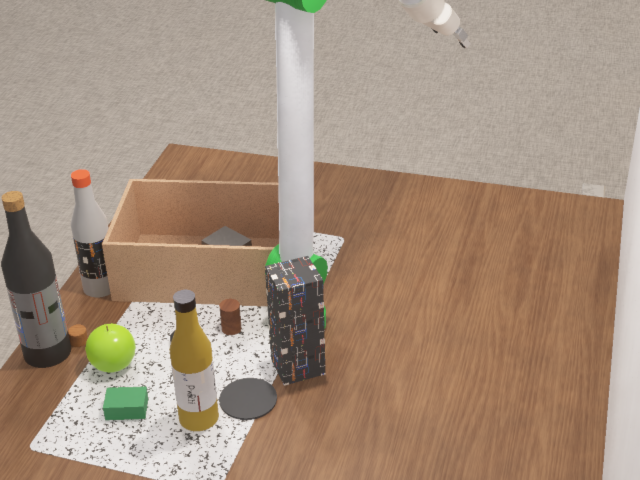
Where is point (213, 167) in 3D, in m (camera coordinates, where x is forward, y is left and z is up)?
(2.177, 0.216, 0.147)

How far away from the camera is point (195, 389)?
1.529 m

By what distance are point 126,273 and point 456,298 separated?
55.8 cm

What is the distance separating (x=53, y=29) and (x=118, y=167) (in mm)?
1189

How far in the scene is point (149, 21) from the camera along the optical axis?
4.522 metres

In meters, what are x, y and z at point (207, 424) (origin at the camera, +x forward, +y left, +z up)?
(1.576, 0.165, -0.271)

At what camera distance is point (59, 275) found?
3101 mm

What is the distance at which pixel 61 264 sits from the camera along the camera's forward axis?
314.4cm

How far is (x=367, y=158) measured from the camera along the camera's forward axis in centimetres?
358.8

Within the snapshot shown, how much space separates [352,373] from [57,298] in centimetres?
47.2

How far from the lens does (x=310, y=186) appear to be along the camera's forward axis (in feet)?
5.246

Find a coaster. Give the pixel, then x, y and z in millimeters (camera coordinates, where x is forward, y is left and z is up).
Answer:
[248,398], at (1626, 109, -241)

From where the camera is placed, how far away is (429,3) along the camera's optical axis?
67.58 inches

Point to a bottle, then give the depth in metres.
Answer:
(89, 236), 1.767 metres

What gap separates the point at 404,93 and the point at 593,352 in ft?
7.769

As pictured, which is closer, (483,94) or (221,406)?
(221,406)

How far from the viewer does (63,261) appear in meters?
3.156

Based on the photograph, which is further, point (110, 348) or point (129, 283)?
point (129, 283)

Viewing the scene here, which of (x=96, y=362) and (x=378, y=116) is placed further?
(x=378, y=116)
